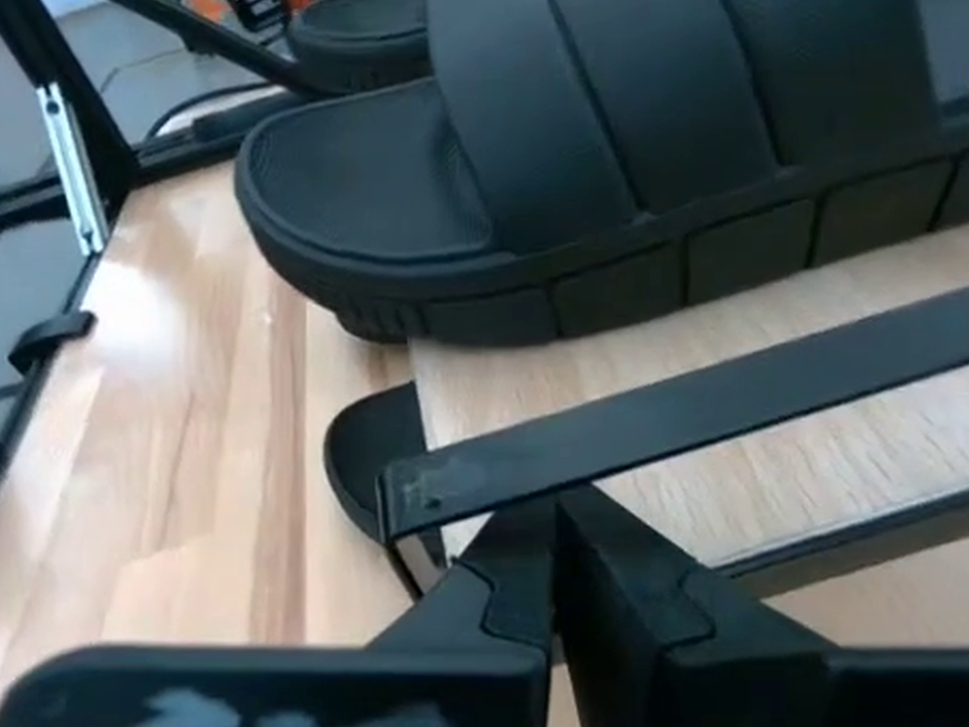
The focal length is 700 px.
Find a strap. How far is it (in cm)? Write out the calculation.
Location: (837, 43)
Edges: (755, 79), (924, 46)
Apparent span = sqrt((924 - 755)^2 + (79 - 46)^2) = 172 px
Real span: about 2.8 cm
Depth = focal length * real span / apparent span = 700 * 2.8 / 172 = 11.4 cm
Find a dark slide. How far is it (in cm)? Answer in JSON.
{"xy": [652, 151], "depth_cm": 12.6}
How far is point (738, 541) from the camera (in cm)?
10.6
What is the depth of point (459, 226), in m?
0.148
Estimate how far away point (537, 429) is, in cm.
8.4
